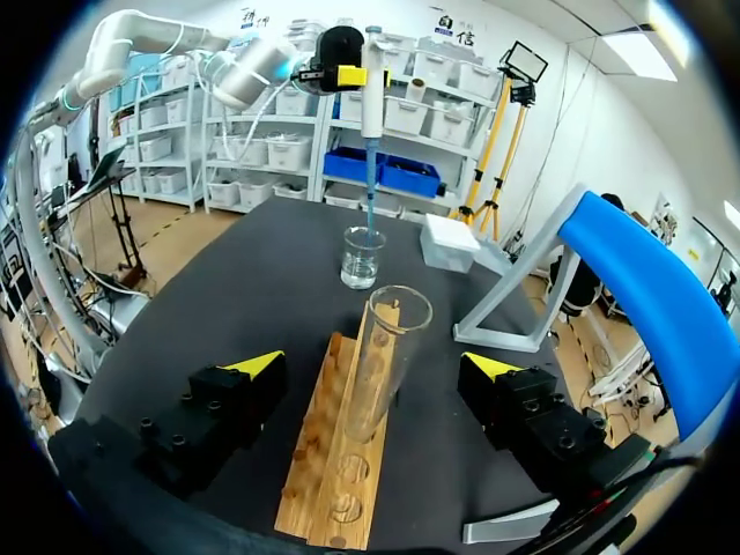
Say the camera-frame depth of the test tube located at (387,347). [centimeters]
7.4 centimeters

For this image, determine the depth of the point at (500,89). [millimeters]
1192 millimeters

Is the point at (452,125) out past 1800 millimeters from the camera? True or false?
False

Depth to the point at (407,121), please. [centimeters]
138.8 centimeters

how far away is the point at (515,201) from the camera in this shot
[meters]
2.106 meters

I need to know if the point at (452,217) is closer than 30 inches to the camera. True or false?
False

